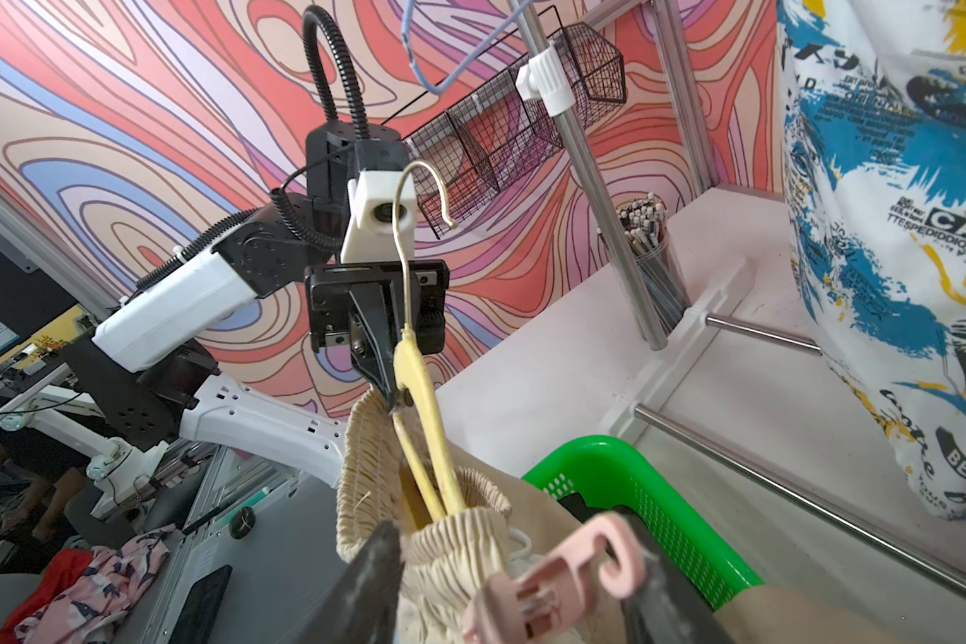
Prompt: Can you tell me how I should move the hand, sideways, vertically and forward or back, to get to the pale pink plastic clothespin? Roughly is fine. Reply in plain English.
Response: 1 centimeter to the right, 2 centimeters down and 0 centimeters back, relative to the hand.

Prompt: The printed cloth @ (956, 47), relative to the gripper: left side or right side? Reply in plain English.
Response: Should be right.

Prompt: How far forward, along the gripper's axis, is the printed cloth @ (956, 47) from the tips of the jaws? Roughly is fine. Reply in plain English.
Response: 17 centimeters more.

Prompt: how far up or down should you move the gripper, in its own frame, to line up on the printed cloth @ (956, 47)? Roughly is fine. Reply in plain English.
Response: That's 10 centimeters up, gripper frame.

